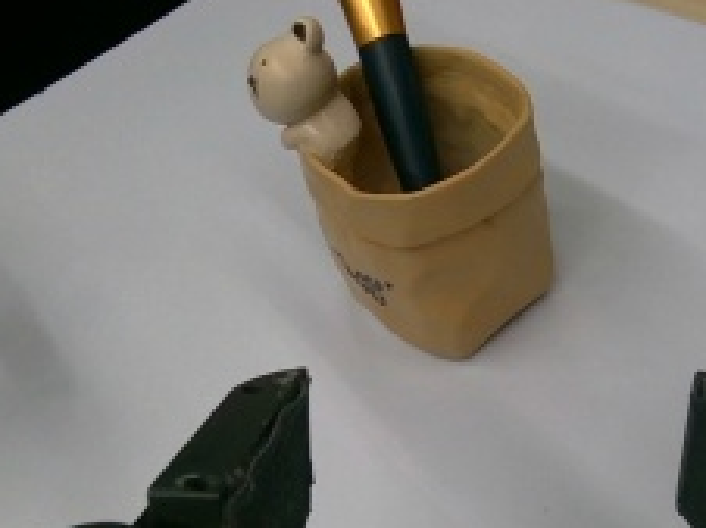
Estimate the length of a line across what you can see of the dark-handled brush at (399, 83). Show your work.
Actual size ≈ 1.7 cm
Edge pixels: (369, 93), (419, 78)
Size in the image = sqrt((419 - 369)^2 + (93 - 78)^2) = 52 px
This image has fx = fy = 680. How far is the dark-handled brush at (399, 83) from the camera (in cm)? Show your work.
Depth = focal length * actual size / size in the image = 680 * 1.7 / 52 = 22.2 cm
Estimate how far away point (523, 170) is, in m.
0.195
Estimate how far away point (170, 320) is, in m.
0.293
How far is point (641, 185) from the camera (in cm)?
26.7
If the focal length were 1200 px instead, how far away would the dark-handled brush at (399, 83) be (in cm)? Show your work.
Depth = focal length * actual size / size in the image = 1200 * 1.7 / 52 = 39.2 cm
